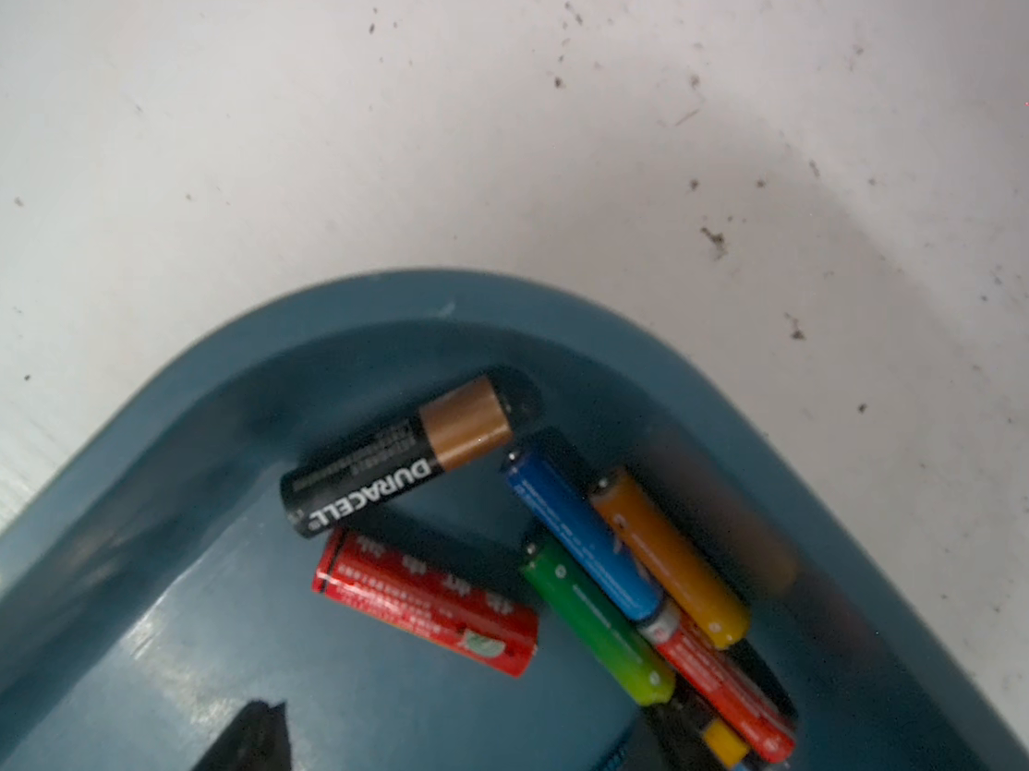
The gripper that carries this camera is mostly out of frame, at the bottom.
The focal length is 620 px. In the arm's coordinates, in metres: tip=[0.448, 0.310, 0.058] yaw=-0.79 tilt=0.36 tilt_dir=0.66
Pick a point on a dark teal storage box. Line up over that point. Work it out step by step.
Dark teal storage box: pixel (94, 696)
Where the gripper would land: (438, 626)
Error right in the picture ~ -0.076 m
Error up in the picture ~ -0.019 m
Picture right, in the arm's axes = (cos(yaw), sin(yaw)) = (cos(-0.79), sin(-0.79)) = (0.704, -0.710)
Picture up, in the arm's axes = (-sin(yaw), cos(yaw)) = (0.710, 0.704)
Move = error right * picture right + error up * picture up = -0.076 * (0.704, -0.710) + (-0.019) * (0.710, 0.704) = (-0.067, 0.041) m
New position = tip + move = (0.448, 0.310) + (-0.067, 0.041) = (0.381, 0.351) m
Length of the move = sqrt((-0.067)**2 + 0.041**2) = 0.079 m
Lined up to begin with (within 0.02 m)? 0.079 >= 0.02, so no
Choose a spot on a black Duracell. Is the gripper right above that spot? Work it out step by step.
Black Duracell: pixel (410, 456)
Where the gripper would land: (438, 626)
Error right in the picture ~ -0.006 m
Error up in the picture ~ 0.034 m
Picture right, in the arm's axes = (cos(yaw), sin(yaw)) = (cos(-0.79), sin(-0.79)) = (0.704, -0.710)
Picture up, in the arm's axes = (-sin(yaw), cos(yaw)) = (0.710, 0.704)
Move = error right * picture right + error up * picture up = -0.006 * (0.704, -0.710) + 0.034 * (0.710, 0.704) = (0.020, 0.028) m
New position = tip + move = (0.448, 0.310) + (0.020, 0.028) = (0.468, 0.338) m
Length of the move = sqrt(0.020**2 + 0.028**2) = 0.034 m
Lined up (within 0.02 m)? 0.034 >= 0.02, so no
